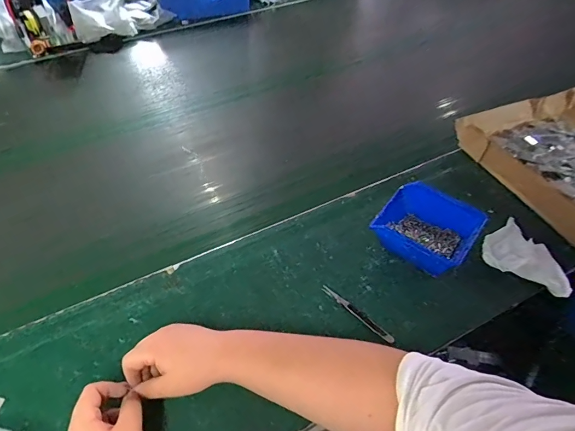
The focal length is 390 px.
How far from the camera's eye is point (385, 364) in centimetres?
44.1

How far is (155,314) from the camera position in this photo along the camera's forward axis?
0.540 m

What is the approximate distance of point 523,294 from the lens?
63.7 centimetres

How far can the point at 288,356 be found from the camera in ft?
1.440

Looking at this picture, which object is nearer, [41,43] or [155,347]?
[155,347]

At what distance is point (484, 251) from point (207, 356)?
0.449 metres

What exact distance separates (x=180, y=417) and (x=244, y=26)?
47.88 inches

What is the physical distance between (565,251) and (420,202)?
0.220 m

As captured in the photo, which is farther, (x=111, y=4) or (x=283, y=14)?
(x=283, y=14)

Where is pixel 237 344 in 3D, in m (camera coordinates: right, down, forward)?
(-0.059, 0.149, 0.444)

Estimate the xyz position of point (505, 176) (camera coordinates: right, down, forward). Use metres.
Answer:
(0.376, -0.068, 0.722)

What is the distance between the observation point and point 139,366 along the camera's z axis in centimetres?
43.8

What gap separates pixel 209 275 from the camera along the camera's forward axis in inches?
23.22

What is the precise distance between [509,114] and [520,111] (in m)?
0.035

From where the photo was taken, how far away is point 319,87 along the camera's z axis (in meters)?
1.253

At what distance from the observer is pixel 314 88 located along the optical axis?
126.4 cm

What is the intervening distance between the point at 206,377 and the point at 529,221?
56.1 cm

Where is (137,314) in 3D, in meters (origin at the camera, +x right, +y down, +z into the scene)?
(-0.214, 0.141, 0.536)

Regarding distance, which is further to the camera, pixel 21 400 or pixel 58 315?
pixel 58 315

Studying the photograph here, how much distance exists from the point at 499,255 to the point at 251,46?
995mm

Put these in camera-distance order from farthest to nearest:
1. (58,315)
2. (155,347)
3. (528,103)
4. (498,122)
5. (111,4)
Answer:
1. (111,4)
2. (498,122)
3. (528,103)
4. (58,315)
5. (155,347)

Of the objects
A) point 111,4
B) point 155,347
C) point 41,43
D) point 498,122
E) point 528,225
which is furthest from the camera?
point 111,4

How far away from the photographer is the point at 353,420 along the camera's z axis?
0.426 meters
